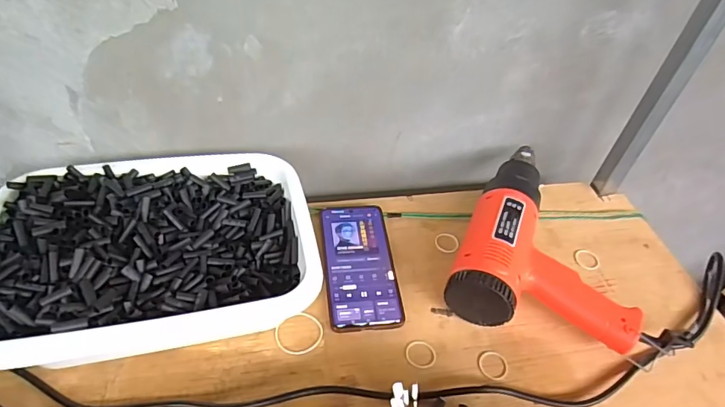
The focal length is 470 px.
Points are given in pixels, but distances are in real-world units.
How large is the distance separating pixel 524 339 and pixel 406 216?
199mm

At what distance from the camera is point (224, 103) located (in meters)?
0.554

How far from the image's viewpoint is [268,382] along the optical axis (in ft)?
1.430

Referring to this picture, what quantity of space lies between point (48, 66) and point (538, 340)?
58.2cm

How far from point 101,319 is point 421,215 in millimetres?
368

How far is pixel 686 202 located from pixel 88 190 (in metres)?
0.995

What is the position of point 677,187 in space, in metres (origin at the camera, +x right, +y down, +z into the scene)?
(0.585, -0.030, 0.872)

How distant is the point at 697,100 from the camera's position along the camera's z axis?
723 millimetres

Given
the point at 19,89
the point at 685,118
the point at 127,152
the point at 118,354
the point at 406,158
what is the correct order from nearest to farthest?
1. the point at 118,354
2. the point at 19,89
3. the point at 127,152
4. the point at 406,158
5. the point at 685,118

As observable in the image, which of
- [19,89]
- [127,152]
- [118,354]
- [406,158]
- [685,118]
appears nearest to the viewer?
[118,354]

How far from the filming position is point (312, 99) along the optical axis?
22.41 inches

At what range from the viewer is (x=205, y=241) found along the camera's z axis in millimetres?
460

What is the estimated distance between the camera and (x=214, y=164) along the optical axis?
0.528 m

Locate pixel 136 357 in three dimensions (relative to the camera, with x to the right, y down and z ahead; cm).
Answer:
(-21.3, 14.5, 44.2)

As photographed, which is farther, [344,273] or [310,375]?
[344,273]

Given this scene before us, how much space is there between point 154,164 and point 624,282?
1.838 feet

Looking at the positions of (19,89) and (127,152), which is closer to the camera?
(19,89)

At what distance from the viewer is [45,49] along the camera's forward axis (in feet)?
1.549

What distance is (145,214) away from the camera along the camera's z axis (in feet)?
1.507

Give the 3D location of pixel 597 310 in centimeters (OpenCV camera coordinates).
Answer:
(23.6, 10.8, 47.3)

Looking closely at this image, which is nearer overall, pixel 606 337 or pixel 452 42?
pixel 606 337

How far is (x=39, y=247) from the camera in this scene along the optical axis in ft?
1.329

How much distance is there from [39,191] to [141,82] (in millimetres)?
151
